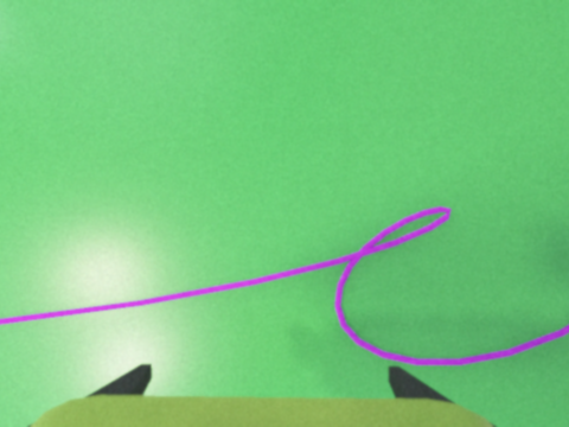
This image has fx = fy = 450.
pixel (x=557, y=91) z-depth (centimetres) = 26.6
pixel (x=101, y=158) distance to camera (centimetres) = 26.6
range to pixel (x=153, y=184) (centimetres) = 26.4
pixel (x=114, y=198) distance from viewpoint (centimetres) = 26.3
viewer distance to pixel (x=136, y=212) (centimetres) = 26.2
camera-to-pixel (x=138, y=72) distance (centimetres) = 27.2
